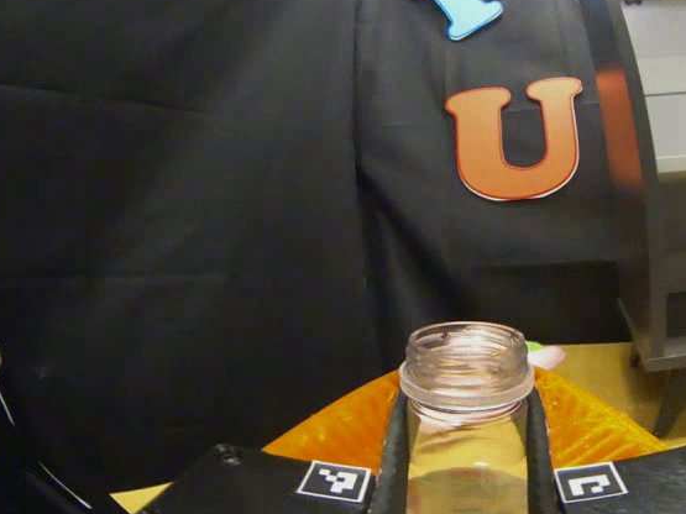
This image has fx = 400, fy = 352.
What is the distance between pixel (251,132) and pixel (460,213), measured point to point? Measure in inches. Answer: 20.5
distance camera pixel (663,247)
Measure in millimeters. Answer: 240
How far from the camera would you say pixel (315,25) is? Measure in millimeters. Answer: 909
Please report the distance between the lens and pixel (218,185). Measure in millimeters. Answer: 789
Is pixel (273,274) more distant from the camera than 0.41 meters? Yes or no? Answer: yes
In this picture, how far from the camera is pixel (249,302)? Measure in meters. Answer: 0.838
